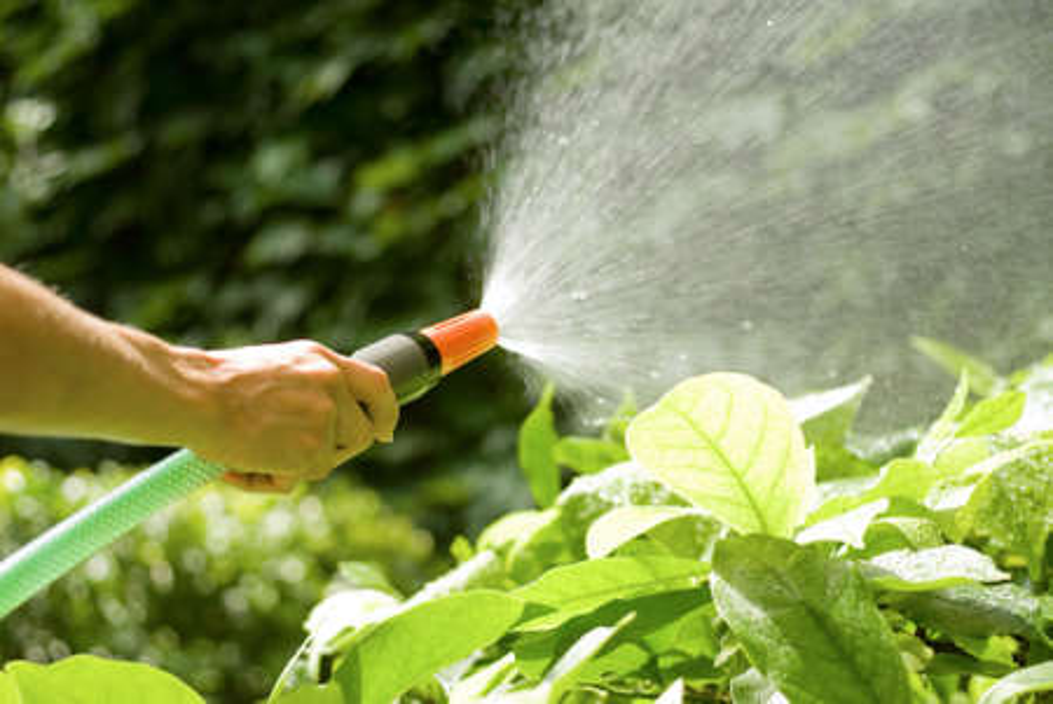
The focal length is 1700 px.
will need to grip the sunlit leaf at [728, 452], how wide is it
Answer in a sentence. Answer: In reality, the sunlit leaf at [728, 452] is 2.4 inches wide.
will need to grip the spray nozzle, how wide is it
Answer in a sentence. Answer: In reality, the spray nozzle is 1.1 inches wide.
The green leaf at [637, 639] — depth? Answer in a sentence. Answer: As far as I can tell, the green leaf at [637, 639] is 30.6 inches from the camera.
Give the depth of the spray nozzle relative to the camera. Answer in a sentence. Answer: The depth of the spray nozzle is 36.6 inches.
